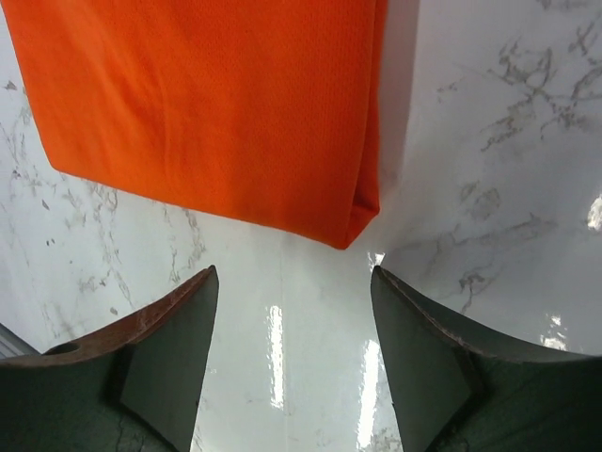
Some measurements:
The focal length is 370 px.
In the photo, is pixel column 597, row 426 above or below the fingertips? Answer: Pixel column 597, row 426 appears below the fingertips in the photo.
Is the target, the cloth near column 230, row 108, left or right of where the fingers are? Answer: Going by the photo, left.
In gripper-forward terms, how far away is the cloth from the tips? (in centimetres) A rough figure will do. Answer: Approximately 5 cm.
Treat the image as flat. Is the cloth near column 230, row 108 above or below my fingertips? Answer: In the image, the cloth near column 230, row 108 is above the fingertips.
